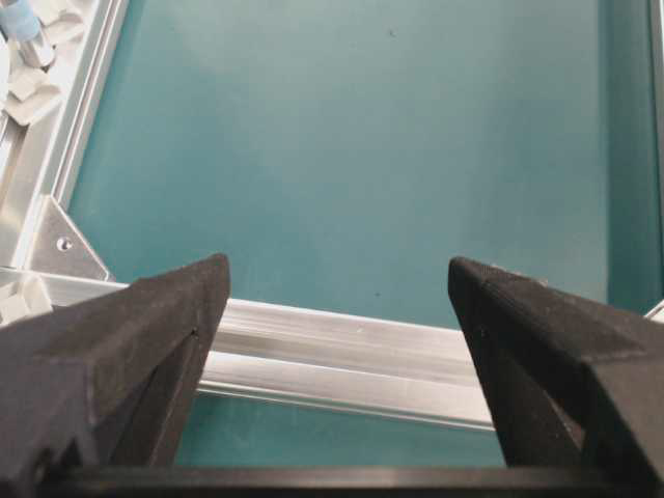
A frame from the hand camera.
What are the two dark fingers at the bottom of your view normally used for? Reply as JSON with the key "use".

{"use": "gripping and holding objects"}

distance the spot at [521, 76] and the rail at [342, 352]
Roughly is fine.

16 centimeters

Ranking the spot at [204, 450] and the spot at [521, 76] by distance from the camera, which comes out farther?

the spot at [521, 76]

Who's closer to the camera, the spot at [496, 348] or the rail at [342, 352]?

the spot at [496, 348]

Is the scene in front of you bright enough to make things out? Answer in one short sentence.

Yes, the scene is lit well enough to see the surface and the bars clearly.

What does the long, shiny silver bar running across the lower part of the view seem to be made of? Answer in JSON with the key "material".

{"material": "metal"}

How much distance separates the camera from the spot at [553, 232]? Roughly is fine.

27 centimeters

